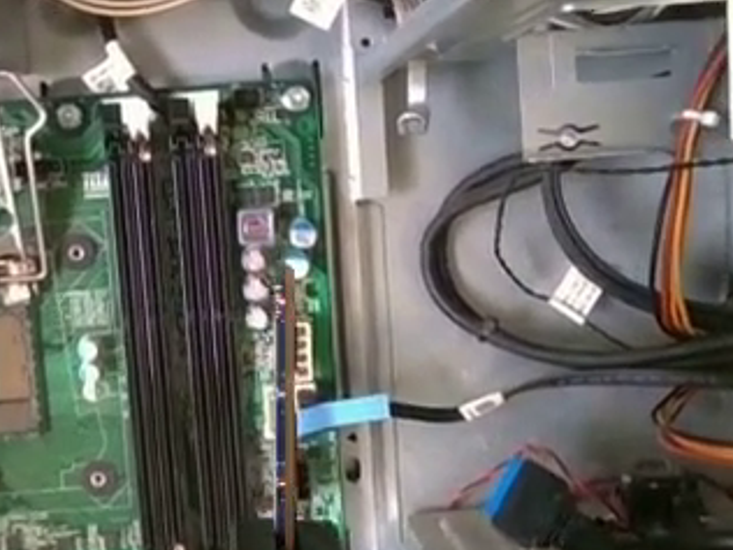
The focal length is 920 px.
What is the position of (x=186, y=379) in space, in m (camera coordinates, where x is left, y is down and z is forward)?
(0.058, 0.034, 0.290)

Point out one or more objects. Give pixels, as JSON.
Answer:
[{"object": "ram", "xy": [284, 507]}]

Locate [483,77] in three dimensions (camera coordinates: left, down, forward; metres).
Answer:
(-0.038, -0.065, 0.314)

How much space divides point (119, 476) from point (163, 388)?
0.114 ft

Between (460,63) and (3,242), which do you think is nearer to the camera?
(3,242)

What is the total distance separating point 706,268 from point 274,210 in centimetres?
15.1

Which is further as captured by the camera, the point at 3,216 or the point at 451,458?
the point at 451,458

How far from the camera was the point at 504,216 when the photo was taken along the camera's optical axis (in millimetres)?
321

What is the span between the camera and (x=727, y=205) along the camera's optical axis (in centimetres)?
33.3

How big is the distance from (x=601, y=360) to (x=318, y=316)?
0.297ft

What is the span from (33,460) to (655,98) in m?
0.218

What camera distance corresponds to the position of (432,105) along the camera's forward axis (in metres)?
0.313

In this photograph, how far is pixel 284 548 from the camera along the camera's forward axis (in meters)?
0.162

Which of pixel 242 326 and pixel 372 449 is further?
pixel 372 449

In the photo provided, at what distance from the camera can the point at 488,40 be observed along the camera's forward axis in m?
0.260

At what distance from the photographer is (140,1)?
0.283 metres

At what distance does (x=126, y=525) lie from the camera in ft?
0.971

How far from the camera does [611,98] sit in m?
0.265
